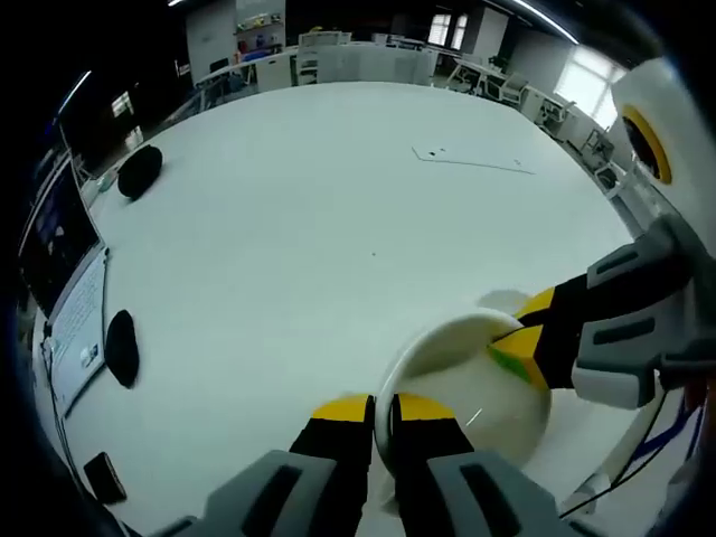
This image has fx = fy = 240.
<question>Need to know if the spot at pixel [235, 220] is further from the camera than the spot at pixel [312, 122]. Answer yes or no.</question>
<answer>No</answer>
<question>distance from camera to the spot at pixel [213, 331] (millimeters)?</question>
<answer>202mm</answer>
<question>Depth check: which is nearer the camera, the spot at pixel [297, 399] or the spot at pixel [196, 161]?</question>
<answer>The spot at pixel [297, 399]</answer>
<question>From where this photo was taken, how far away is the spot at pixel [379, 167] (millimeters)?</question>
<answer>340mm</answer>
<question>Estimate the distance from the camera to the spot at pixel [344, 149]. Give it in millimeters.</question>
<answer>359mm</answer>
